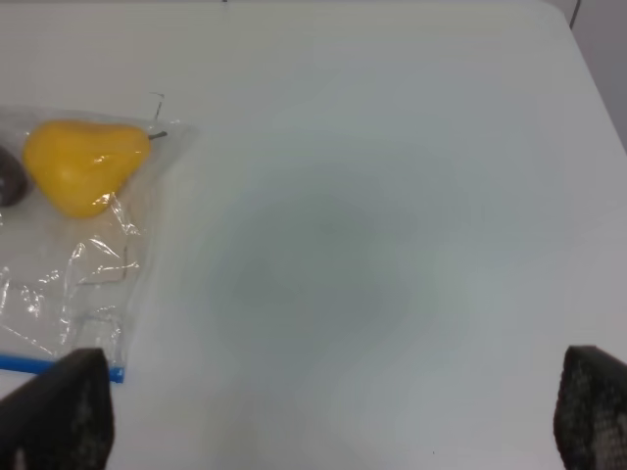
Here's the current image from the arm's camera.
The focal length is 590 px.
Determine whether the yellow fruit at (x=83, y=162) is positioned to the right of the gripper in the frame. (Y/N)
N

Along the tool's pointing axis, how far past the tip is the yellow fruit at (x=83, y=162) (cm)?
Approx. 35.4 cm

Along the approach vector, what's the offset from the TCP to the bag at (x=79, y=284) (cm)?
Approx. 31.2 cm

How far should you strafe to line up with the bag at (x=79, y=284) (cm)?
Left: 18.2 cm

